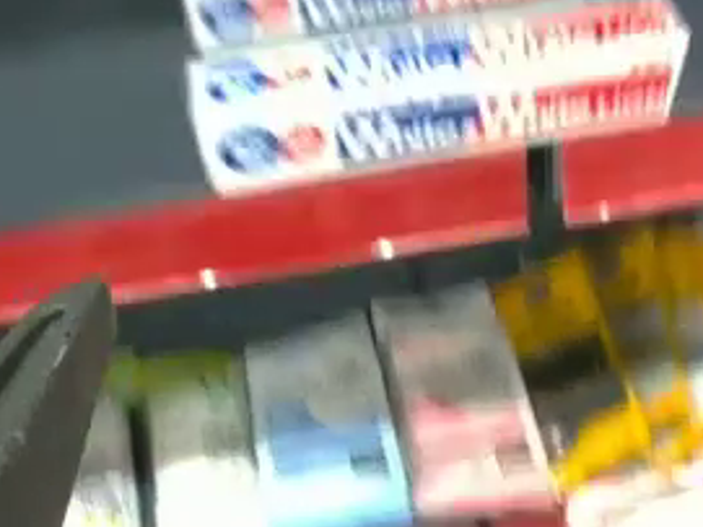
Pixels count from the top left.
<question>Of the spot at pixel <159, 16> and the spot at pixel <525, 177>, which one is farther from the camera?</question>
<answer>spot at pixel <159, 16></answer>
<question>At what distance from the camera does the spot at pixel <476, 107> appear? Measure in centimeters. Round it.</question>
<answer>37</answer>
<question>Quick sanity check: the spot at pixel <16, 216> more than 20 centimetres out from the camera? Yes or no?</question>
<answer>Yes</answer>
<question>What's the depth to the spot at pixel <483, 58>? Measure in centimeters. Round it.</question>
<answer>36</answer>
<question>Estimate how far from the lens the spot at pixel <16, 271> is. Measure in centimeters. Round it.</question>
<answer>39</answer>
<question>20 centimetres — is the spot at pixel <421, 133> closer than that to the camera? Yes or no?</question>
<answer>No</answer>
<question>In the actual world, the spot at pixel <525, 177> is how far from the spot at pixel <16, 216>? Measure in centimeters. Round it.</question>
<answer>23</answer>
